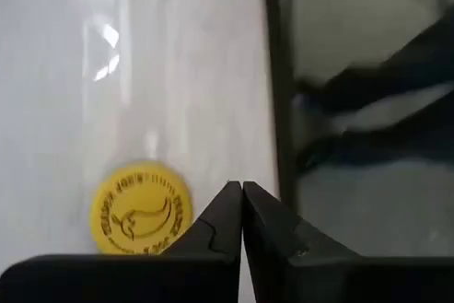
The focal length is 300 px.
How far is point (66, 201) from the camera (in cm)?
23.2
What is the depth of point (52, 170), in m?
0.231
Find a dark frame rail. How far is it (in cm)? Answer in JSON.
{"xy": [279, 87], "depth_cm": 29.4}
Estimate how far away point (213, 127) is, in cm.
27.3
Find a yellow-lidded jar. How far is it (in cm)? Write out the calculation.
Position in the image: (142, 219)
Edges: (91, 207), (192, 207)
Apparent span = 192 - 91 = 101 px
Actual span ~ 4.7 cm
Depth = focal length * actual span / apparent span = 300 * 4.7 / 101 = 14.0 cm
